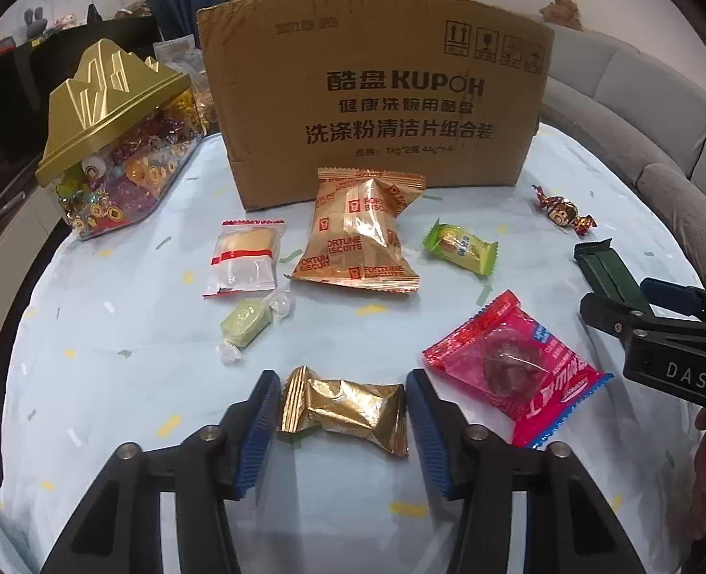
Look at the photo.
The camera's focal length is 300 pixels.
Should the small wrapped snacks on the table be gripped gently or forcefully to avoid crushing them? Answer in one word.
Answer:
Gently
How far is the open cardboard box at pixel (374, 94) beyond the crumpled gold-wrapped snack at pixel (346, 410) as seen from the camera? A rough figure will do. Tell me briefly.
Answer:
0.05 m more distance.
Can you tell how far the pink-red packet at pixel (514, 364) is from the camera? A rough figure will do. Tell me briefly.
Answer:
0.10 m or so.
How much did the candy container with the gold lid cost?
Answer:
I can't tell its price from the photo.
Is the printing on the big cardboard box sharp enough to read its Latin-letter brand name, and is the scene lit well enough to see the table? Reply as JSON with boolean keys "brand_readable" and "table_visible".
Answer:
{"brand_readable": true, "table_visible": true}
